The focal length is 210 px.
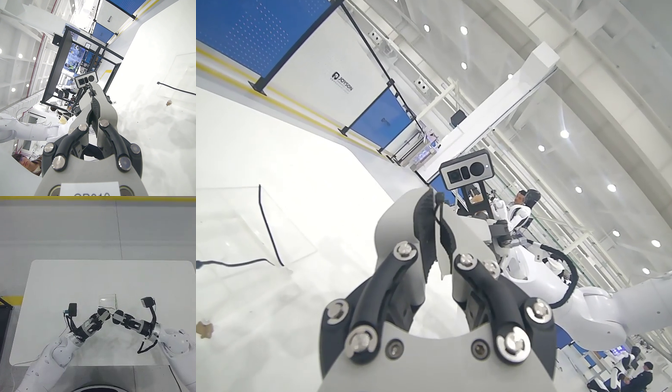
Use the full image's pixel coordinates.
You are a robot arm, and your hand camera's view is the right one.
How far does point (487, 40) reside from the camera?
4.35 metres

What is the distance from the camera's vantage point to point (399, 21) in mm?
5246

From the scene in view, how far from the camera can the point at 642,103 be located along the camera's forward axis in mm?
3031

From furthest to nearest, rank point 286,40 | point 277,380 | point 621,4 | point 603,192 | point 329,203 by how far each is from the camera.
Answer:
1. point 603,192
2. point 621,4
3. point 286,40
4. point 329,203
5. point 277,380

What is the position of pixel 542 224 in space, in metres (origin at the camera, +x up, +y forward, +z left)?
(-0.804, 5.681, -3.079)

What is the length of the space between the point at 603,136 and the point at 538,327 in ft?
17.56

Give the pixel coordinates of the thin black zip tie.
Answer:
(440,219)

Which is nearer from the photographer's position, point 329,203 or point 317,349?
point 317,349

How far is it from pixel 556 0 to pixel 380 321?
4.86 meters

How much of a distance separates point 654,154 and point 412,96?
17.001ft

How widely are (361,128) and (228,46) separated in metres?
2.07

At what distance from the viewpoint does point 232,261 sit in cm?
17.7

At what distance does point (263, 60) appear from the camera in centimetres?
178.5

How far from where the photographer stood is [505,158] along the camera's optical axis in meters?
5.91

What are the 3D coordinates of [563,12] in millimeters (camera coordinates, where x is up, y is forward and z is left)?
(3011, 3165, -2105)

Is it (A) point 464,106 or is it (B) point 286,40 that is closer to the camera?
(B) point 286,40

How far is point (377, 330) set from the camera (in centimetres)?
6.0

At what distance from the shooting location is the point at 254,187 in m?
0.26
